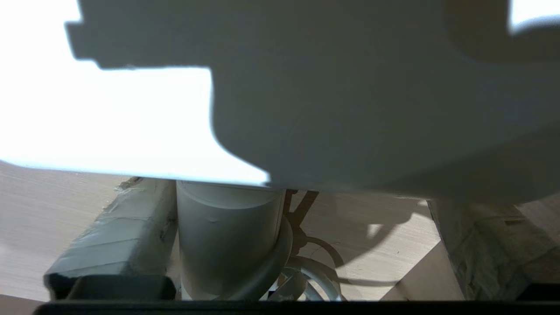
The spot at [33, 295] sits 172 millimeters from the camera.
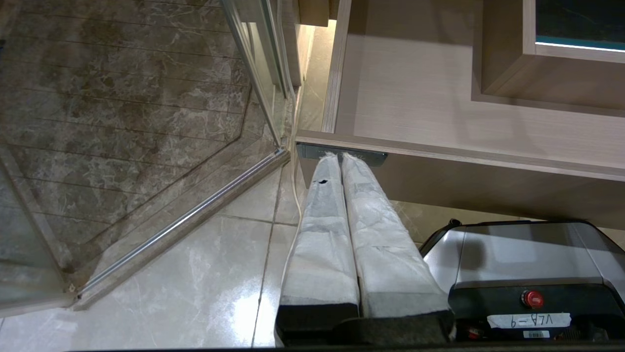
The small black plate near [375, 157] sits 313 millimeters from the camera.
